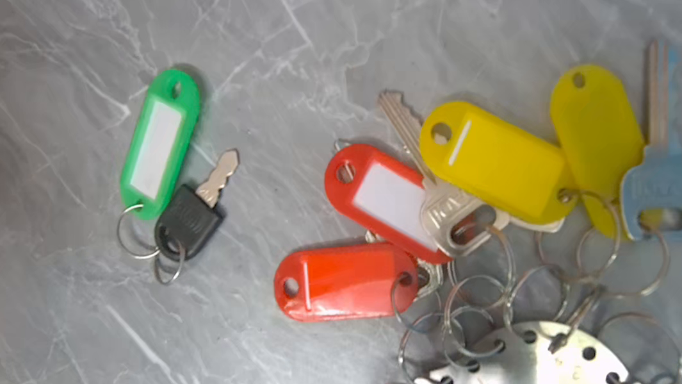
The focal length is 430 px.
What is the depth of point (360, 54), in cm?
13.7
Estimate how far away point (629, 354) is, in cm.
13.0
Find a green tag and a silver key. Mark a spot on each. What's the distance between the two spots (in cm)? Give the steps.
Green tag: pixel (174, 100), depth ≈ 14.4 cm
Silver key: pixel (208, 190), depth ≈ 14.7 cm
Difference in the image plane ≈ 3.0 cm
Depth difference = 14.7 - 14.4 = 0.3 cm
Distance = √(difference in the image plane² + depth difference²) = √(3.0² + 0.3²) = 3.0 cm
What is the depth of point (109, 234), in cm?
15.6
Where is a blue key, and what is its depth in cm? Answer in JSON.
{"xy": [665, 183], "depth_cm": 12.3}
